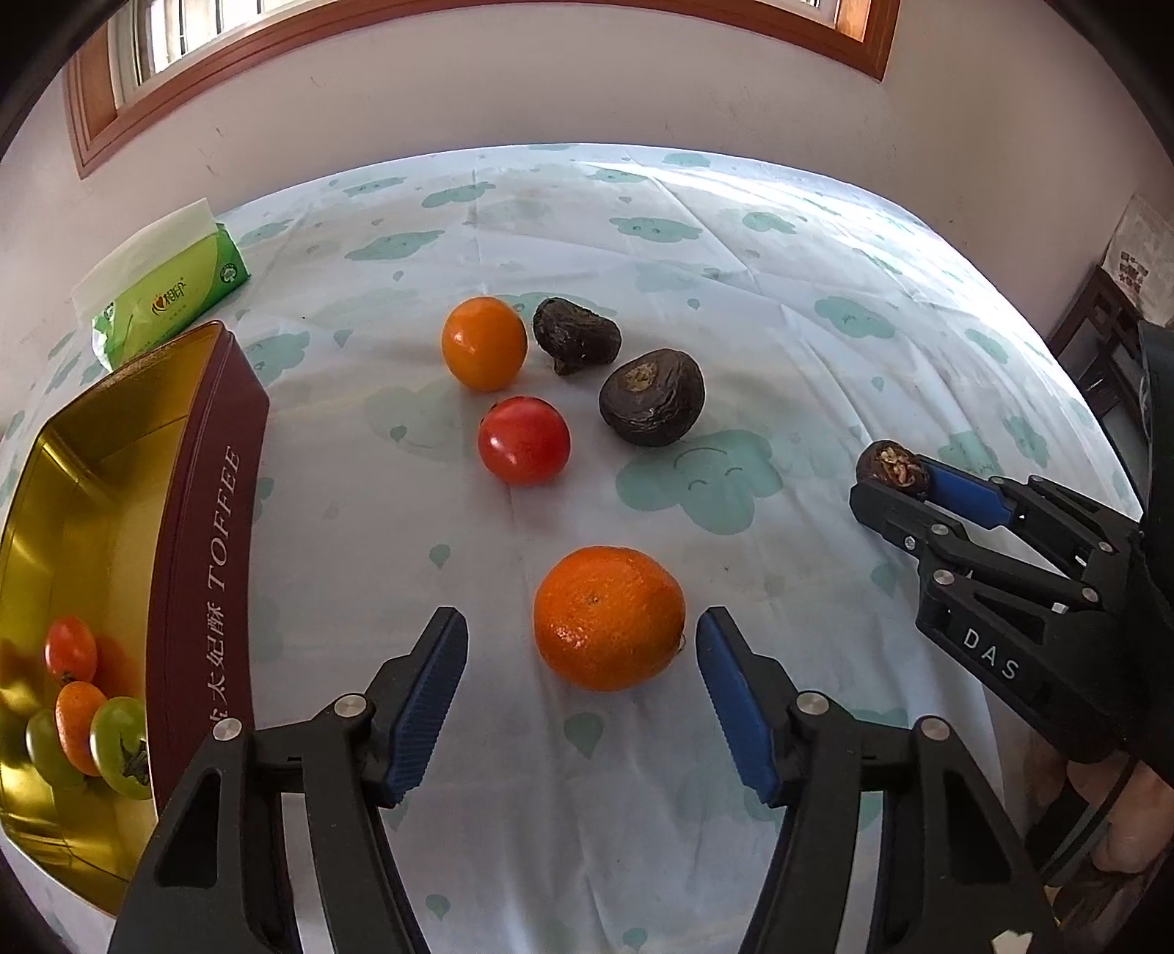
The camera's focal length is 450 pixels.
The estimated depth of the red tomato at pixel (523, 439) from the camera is 14cm.
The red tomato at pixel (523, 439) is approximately 3cm in width.
